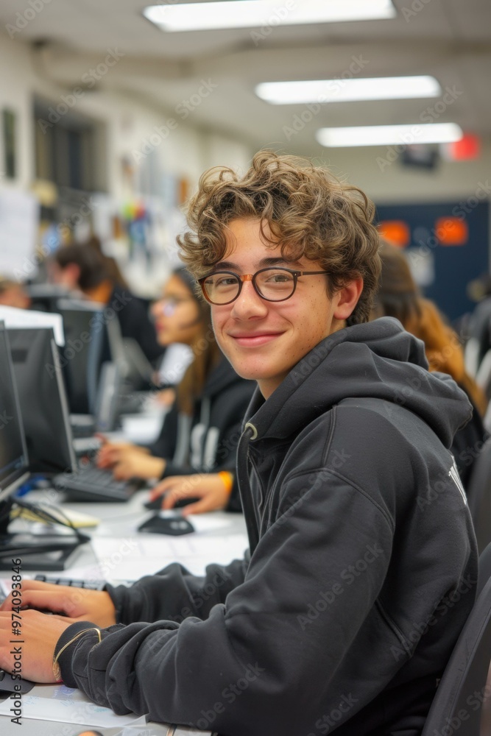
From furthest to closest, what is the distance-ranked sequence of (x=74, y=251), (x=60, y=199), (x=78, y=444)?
1. (x=60, y=199)
2. (x=74, y=251)
3. (x=78, y=444)

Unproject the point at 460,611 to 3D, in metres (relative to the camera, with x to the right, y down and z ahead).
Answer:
(0.28, 0.32, 0.96)

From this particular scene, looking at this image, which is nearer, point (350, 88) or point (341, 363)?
point (341, 363)

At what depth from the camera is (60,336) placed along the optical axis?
1920 millimetres

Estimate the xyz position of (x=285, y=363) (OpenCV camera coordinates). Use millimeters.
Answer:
(55, -7, 1028)

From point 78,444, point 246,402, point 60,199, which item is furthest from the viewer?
point 60,199

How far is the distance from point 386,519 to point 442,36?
4.58 m

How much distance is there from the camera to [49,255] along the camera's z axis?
16.0ft

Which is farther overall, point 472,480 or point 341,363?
point 472,480

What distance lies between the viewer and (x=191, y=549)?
1.57m

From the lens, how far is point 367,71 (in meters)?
5.09

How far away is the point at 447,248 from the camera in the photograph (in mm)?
9281

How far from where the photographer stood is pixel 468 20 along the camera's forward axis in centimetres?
439

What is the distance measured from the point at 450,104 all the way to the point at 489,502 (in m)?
5.92

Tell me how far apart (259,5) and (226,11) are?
9.1 inches

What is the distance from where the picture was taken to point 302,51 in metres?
4.79

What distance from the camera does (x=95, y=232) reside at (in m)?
5.63

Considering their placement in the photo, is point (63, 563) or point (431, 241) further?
point (431, 241)

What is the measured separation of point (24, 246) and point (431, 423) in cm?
411

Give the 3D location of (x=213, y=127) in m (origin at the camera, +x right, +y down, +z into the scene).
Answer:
(-0.34, -2.49, 7.68)

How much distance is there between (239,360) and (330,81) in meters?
4.89

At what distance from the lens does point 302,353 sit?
103 centimetres

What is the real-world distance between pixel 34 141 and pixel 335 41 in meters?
2.11
